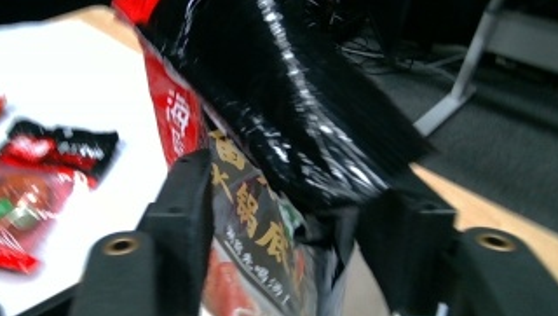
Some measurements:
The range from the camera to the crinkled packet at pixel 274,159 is 7 centimeters.
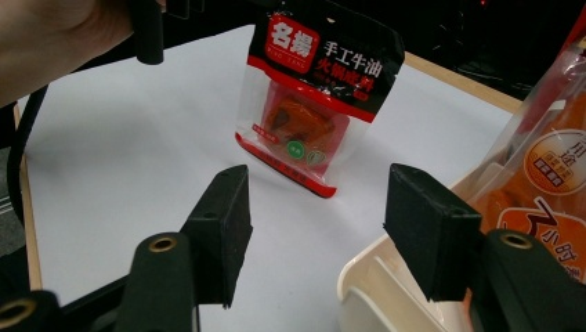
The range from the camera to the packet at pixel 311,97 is 24 centimeters.
